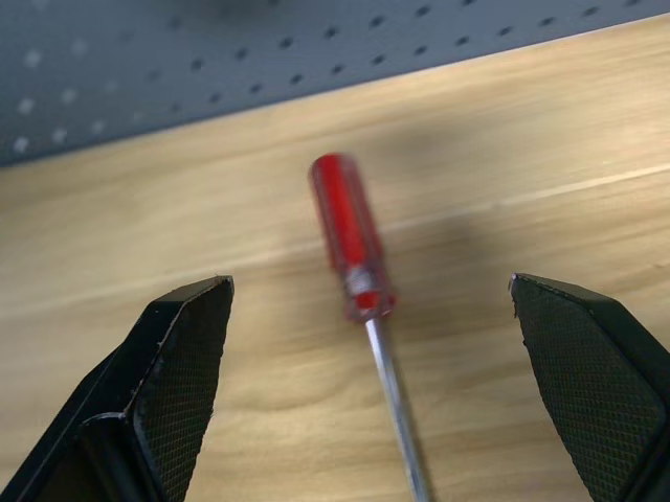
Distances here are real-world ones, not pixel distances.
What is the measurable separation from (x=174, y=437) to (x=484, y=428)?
13.0 cm

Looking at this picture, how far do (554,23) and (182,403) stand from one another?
0.267 m

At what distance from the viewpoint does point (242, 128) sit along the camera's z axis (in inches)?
9.50

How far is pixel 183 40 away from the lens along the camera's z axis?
215 millimetres

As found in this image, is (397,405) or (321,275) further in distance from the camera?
(321,275)

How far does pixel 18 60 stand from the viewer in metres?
0.215

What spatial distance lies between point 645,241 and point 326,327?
0.486 ft

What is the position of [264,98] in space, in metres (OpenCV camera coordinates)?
(-0.043, -0.095, 0.252)

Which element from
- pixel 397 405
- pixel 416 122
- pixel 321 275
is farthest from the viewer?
pixel 416 122

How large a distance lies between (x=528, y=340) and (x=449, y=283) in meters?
0.091

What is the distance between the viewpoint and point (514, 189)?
0.201 meters

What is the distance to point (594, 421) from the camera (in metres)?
0.071

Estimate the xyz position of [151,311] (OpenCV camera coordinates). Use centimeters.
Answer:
(-3.4, 1.1, 7.6)

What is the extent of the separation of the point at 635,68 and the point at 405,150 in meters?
0.134

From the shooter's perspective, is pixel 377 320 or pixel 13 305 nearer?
pixel 377 320

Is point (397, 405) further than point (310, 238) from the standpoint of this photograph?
No

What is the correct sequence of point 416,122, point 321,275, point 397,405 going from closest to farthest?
point 397,405
point 321,275
point 416,122

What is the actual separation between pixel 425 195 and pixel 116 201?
6.75 inches

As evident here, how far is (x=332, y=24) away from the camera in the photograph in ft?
0.707

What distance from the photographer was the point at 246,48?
223 millimetres

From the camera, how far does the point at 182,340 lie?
7.2cm

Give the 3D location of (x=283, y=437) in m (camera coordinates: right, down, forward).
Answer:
(-0.021, 0.076, 0.168)

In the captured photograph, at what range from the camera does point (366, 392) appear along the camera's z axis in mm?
171
